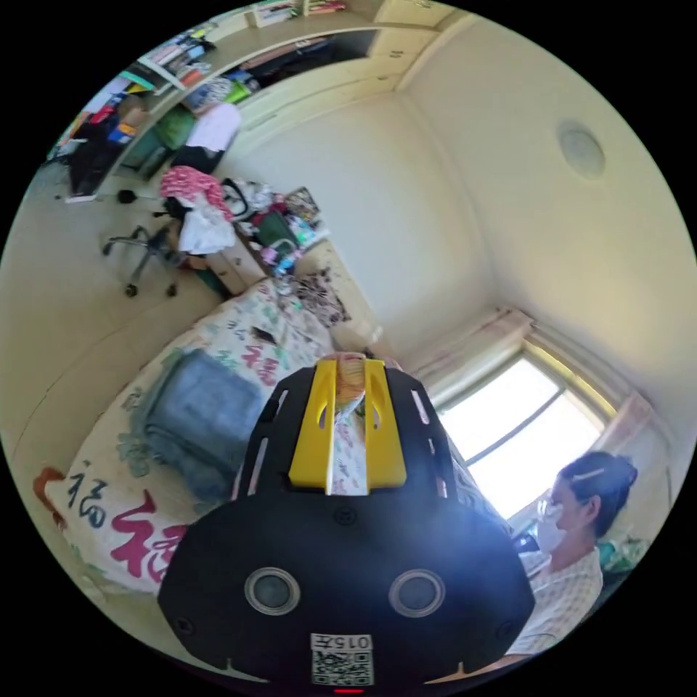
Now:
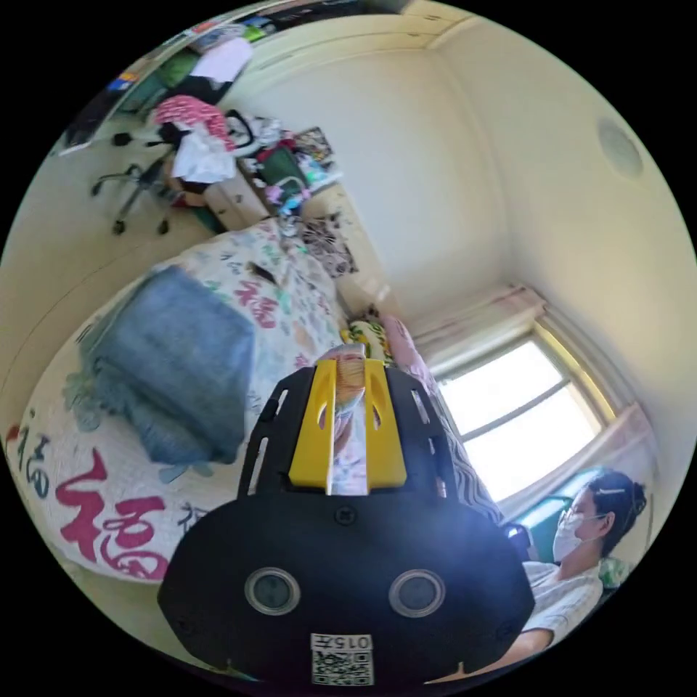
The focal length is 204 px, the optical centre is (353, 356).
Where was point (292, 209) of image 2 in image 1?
[286, 269]
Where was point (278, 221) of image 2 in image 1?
[274, 281]
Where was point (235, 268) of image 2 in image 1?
[241, 335]
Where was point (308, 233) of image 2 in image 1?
[302, 289]
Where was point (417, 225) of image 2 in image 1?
[400, 268]
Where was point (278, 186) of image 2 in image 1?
[272, 248]
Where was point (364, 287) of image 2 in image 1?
[357, 331]
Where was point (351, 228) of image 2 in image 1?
[340, 280]
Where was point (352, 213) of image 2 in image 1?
[341, 267]
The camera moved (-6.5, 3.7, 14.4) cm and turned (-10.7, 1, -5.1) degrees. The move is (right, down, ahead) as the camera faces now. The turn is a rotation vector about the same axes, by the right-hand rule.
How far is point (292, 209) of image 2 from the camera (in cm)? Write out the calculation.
Same point in image 1: (286, 269)
Lens distortion: too large to triangulate
Depth ≈ 139.6 cm
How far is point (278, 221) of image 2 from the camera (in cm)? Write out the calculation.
Same point in image 1: (274, 281)
Lens distortion: too large to triangulate
Depth ≈ 127.6 cm
